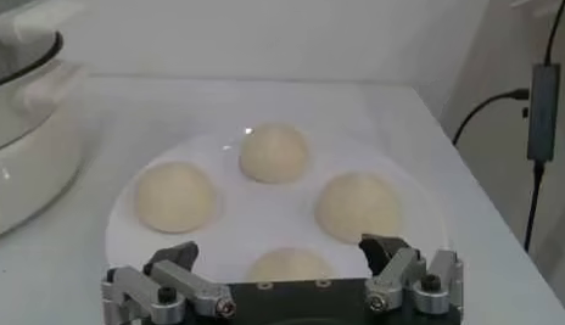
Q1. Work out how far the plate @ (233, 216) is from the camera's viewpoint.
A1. around 42.4 centimetres

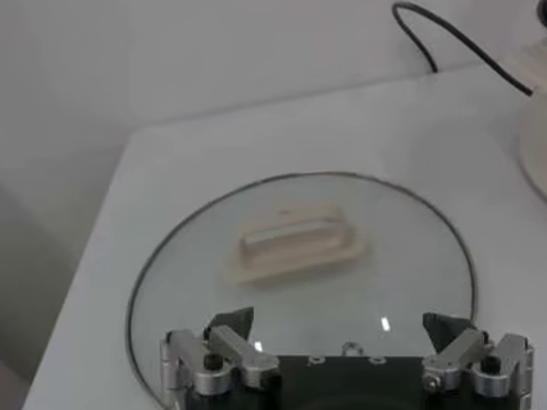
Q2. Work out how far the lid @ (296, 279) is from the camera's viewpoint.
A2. around 33.7 centimetres

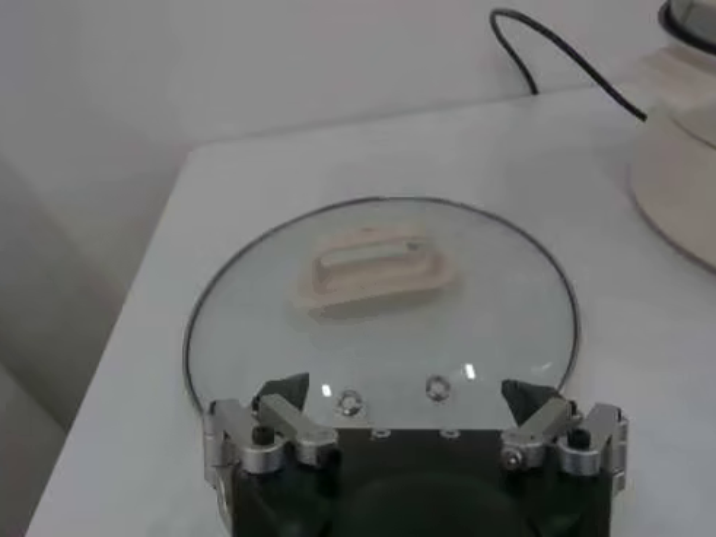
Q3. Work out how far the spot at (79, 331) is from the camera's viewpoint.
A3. around 78.7 centimetres

